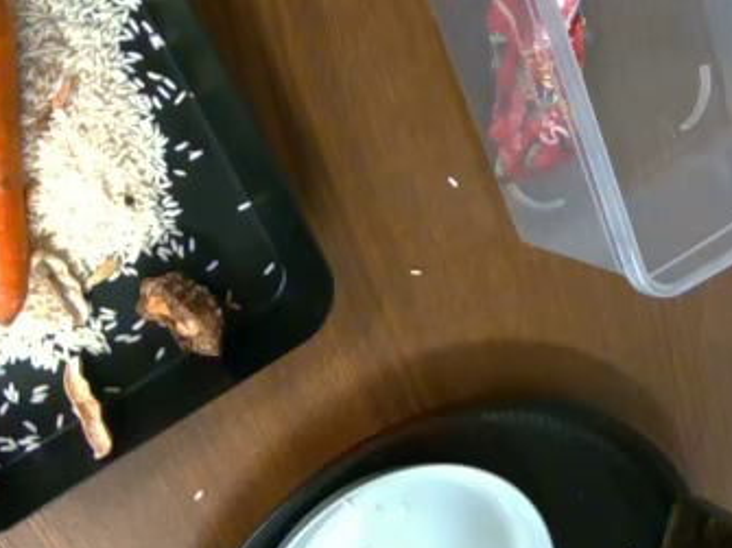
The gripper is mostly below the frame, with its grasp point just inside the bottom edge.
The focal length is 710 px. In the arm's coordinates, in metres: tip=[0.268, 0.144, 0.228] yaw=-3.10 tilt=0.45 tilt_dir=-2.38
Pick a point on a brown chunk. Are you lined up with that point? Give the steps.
Brown chunk: at (180, 306)
Spot straight below the gripper: (139, 279)
Error right in the image ≈ 0.016 m
Error up in the image ≈ -0.011 m
Image right, in the arm's axes = (cos(yaw), sin(yaw)) = (cos(-3.10), sin(-3.10)) = (-0.999, -0.042)
Image up, in the arm's axes = (-sin(yaw), cos(yaw)) = (0.042, -0.999)
Move = error right × image right + error up × image up = 0.016 × (-0.999, -0.042) + (-0.011) × (0.042, -0.999) = (-0.016, 0.010) m
Target = tip + move = (0.268, 0.144) + (-0.016, 0.010) = (0.252, 0.154) m
Distance to move = √((-0.016)² + 0.010²) = 0.019 m
Lined up (within 0.02 m)? 0.019 < 0.02, so yes
